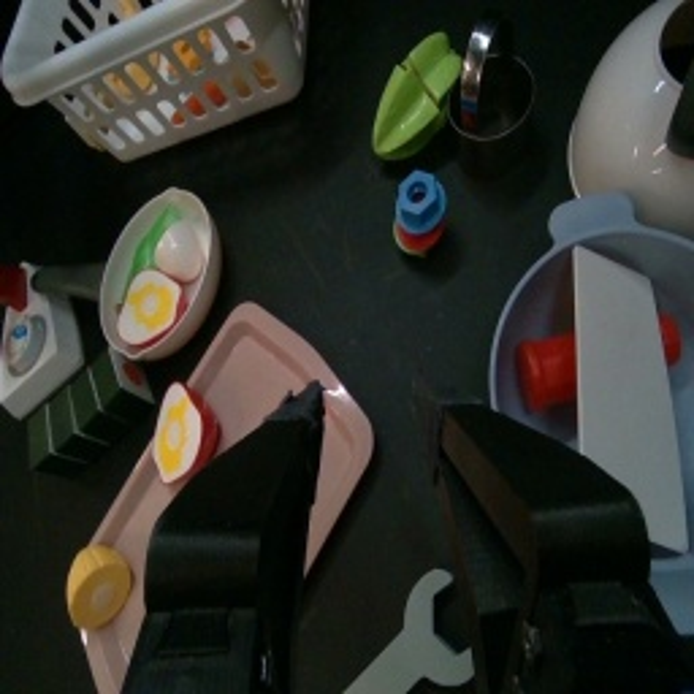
Operator: Is the green pepper near column 421, row 90 or the blue bowl near column 532, row 299 the nearer one?
[A] the green pepper
[B] the blue bowl
Robot: B
Operator: What is the depth value of the plate near column 158, row 258?
[A] 400 millimeters
[B] 604 millimeters
Robot: A
Operator: What's the difference between how far the spot at pixel column 207, row 435 is and how far the kettle near column 651, row 69 is from the camera?
[A] 90 millimeters
[B] 163 millimeters
Robot: A
Operator: Say the depth of the spot at pixel column 440, row 624.
[A] 1037 millimeters
[B] 521 millimeters
[C] 262 millimeters
[D] 132 millimeters
Robot: C
